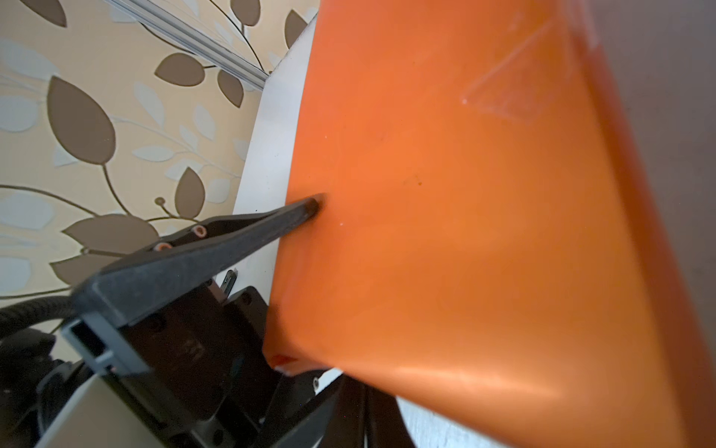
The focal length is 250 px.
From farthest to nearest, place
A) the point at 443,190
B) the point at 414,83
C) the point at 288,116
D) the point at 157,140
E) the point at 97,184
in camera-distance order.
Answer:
the point at 157,140 → the point at 97,184 → the point at 288,116 → the point at 414,83 → the point at 443,190

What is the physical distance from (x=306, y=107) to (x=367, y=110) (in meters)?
0.064

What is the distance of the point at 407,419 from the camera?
138 mm

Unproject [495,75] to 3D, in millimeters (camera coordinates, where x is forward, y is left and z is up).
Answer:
(61, -31, 33)

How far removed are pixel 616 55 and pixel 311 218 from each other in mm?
143

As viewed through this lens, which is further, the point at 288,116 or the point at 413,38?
the point at 288,116

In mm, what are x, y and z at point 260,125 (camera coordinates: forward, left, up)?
(572, 242, 199)

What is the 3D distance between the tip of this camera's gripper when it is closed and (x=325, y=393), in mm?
28

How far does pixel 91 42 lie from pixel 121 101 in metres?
0.106

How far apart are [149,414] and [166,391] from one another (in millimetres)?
18

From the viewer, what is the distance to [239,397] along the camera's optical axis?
125 millimetres

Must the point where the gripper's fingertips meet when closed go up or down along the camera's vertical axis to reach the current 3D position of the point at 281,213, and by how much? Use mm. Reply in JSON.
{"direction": "up", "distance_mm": 52}

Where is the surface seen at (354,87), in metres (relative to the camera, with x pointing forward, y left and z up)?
(0.115, 0.006, 0.056)

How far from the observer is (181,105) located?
0.584 meters

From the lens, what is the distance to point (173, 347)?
0.108 m

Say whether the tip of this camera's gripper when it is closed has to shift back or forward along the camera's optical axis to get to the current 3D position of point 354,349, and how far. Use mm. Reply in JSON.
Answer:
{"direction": "back", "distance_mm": 19}

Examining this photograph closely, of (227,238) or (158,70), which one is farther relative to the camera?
(158,70)

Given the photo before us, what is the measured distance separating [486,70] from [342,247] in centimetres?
6.4

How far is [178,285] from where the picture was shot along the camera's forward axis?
3.83 inches

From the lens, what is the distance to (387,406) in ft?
0.212

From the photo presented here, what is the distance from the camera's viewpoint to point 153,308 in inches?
3.83

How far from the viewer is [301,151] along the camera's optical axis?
0.141 metres

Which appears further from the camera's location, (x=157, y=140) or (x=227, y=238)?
(x=157, y=140)

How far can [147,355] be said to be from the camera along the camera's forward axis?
10.0cm

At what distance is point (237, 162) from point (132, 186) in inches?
8.51

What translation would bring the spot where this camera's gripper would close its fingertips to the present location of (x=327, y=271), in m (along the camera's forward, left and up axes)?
(-0.003, 0.013, 0.032)

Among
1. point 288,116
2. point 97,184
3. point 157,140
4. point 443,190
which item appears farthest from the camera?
point 157,140
